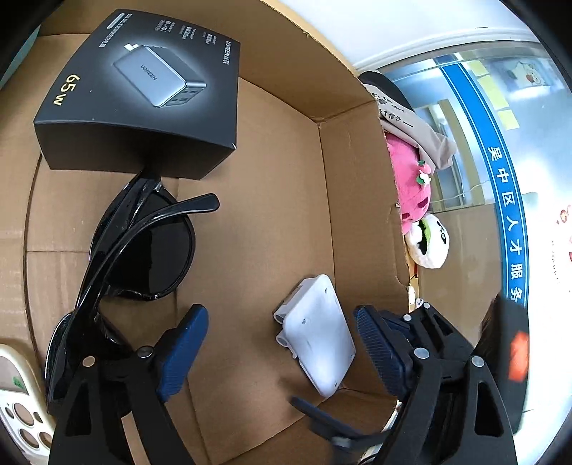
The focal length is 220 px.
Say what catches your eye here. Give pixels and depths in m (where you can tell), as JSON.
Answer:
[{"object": "remote control", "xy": [15, 401]}, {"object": "white plush toy", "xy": [429, 243], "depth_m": 0.491}, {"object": "cardboard box", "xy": [279, 200], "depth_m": 0.185}, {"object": "black charger box", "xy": [142, 99], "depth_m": 0.064}, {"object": "pink plush toy", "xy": [411, 182], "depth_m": 0.351}]

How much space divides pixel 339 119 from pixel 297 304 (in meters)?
0.221

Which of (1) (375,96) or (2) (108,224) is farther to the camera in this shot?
(1) (375,96)

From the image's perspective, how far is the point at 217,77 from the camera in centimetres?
9.1

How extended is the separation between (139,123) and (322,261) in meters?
0.195

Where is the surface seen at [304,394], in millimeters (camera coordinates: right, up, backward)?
(21, -144, -178)

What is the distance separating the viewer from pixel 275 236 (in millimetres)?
177

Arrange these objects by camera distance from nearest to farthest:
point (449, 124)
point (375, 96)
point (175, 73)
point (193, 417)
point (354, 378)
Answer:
point (175, 73) < point (193, 417) < point (354, 378) < point (375, 96) < point (449, 124)

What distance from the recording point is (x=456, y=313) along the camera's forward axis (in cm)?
57.4

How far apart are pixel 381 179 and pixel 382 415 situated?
239mm

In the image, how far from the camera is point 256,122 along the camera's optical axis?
0.176 m

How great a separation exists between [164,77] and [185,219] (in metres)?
0.079

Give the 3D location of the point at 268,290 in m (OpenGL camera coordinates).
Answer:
(-0.011, -0.033, -0.165)

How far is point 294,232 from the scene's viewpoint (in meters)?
0.194

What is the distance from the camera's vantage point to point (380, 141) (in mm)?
203

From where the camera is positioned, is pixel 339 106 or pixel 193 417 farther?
pixel 339 106

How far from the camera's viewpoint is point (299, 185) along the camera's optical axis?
0.208 metres

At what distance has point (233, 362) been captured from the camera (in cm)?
13.3
